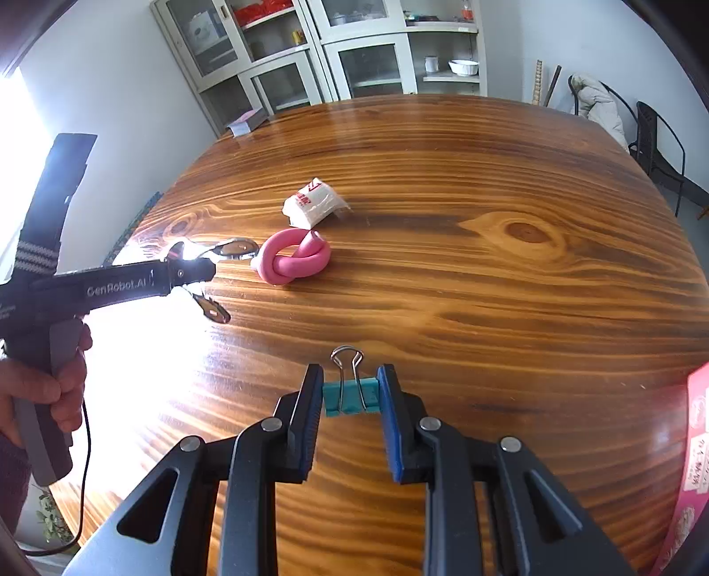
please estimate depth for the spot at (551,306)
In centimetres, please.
About 16.5 cm.
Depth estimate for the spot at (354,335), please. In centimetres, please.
About 19.2 cm.
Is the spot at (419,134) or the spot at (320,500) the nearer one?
The spot at (320,500).
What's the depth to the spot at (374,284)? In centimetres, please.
About 21.2 cm.
